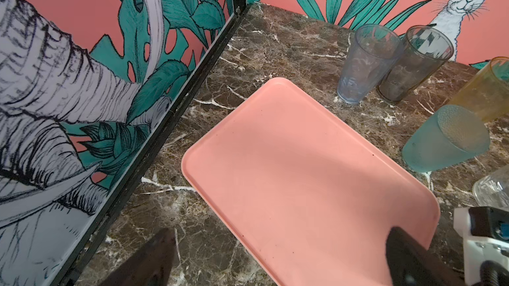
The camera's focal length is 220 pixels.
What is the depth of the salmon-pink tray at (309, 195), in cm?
37.2
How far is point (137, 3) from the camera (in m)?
0.325
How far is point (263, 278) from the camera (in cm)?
31.2
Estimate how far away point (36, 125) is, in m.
0.245
